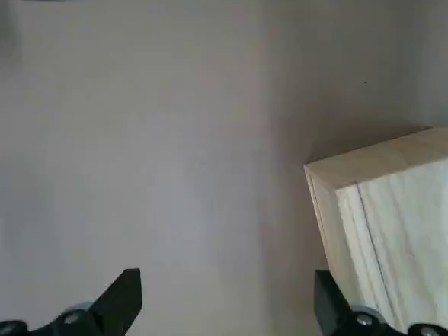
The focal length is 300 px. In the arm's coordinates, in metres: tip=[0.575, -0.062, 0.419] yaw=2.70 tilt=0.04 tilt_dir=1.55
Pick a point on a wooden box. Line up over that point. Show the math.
Wooden box: pixel (400, 204)
Going straight down, the gripper lands at: (241, 170)
Gap right in the image ≈ 0.207 m
Gap up in the image ≈ -0.018 m
Image right, in the arm's axes = (cos(yaw), sin(yaw)) = (cos(2.70), sin(2.70)) = (-0.904, 0.427)
Image up, in the arm's axes = (-sin(yaw), cos(yaw)) = (-0.427, -0.904)
Move = gap right × image right + gap up × image up = 0.207 × (-0.904, 0.427) + (-0.018) × (-0.427, -0.904) = (-0.179, 0.105) m
Goal = tip + move = (0.575, -0.062) + (-0.179, 0.105) = (0.396, 0.043) m
Distance to move = √((-0.179)² + 0.105²) = 0.208 m
Lined up before moving (within 0.02 m)? 0.208 ≥ 0.02, so no
